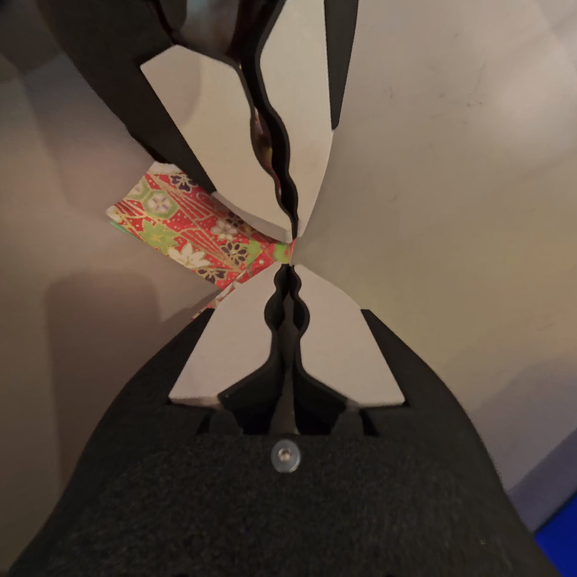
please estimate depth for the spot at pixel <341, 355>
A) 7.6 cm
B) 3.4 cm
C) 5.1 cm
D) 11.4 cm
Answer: A
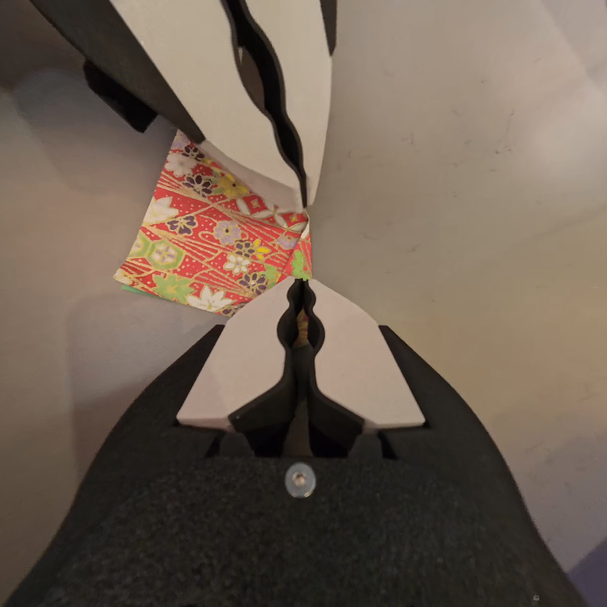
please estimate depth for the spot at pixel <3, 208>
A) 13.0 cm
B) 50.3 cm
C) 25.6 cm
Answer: A
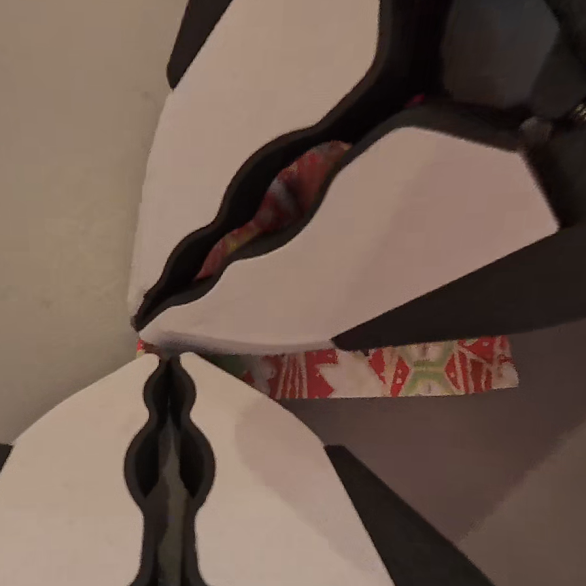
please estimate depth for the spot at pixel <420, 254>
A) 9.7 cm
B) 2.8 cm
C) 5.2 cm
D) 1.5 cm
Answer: A
